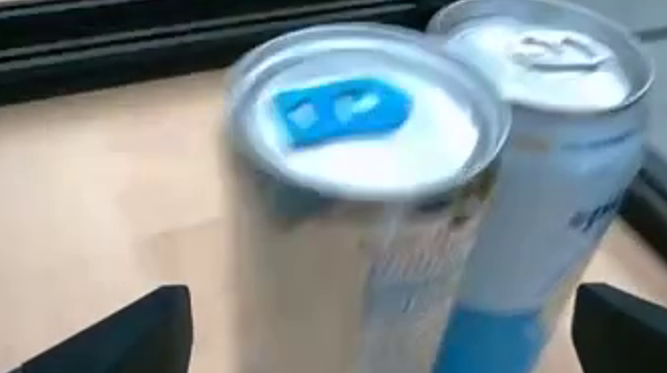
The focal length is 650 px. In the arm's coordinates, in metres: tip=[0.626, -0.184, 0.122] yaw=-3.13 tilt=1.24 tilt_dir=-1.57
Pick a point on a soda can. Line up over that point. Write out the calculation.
Soda can: at (366, 119)
Going straight down, the gripper lands: below the picture
Gap right in the picture: about -0.004 m
Gap up in the picture: about 0.026 m
Picture right, in the arm's axes = (cos(yaw), sin(yaw)) = (cos(-3.13), sin(-3.13)) = (-1.000, -0.012)
Picture up, in the arm's axes = (-sin(yaw), cos(yaw)) = (0.012, -1.000)
Move = gap right * picture right + gap up * picture up = -0.004 * (-1.000, -0.012) + 0.026 * (0.012, -1.000) = (0.004, -0.026) m
Goal = tip + move = (0.626, -0.184) + (0.004, -0.026) = (0.630, -0.210) m
Length of the move = sqrt(0.004^2 + (-0.026)^2) = 0.026 m
Already lined up (within 0.02 m)? 0.026 >= 0.02, so no
